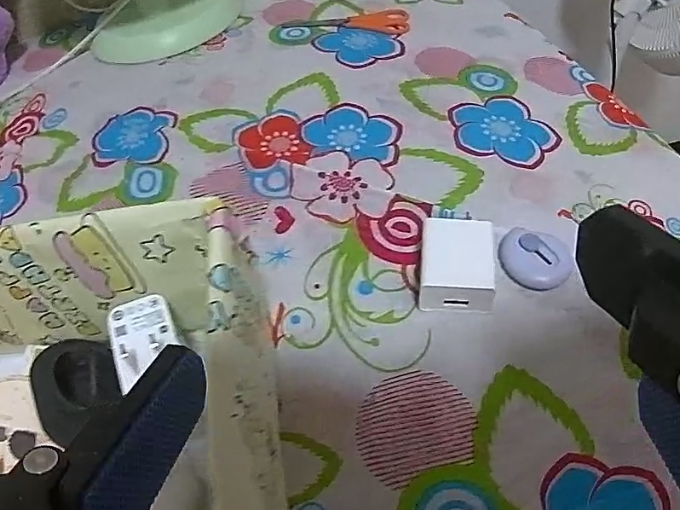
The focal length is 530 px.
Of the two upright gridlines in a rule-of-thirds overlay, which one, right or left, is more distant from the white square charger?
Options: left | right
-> left
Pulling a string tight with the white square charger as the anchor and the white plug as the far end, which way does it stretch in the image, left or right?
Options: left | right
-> left
